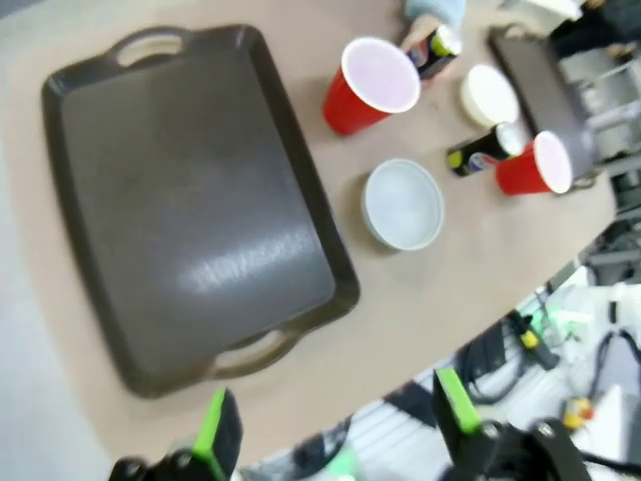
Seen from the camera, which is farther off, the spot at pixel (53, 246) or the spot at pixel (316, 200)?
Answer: The spot at pixel (316, 200).
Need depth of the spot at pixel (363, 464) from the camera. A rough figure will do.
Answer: Approx. 0.62 metres.
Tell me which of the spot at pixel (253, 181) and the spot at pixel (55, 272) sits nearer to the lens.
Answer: The spot at pixel (55, 272).
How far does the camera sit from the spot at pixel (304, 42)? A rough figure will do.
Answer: Approx. 0.45 metres.
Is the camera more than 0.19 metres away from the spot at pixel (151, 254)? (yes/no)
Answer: Yes.
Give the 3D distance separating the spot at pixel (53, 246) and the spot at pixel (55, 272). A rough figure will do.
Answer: Approx. 0.03 metres.
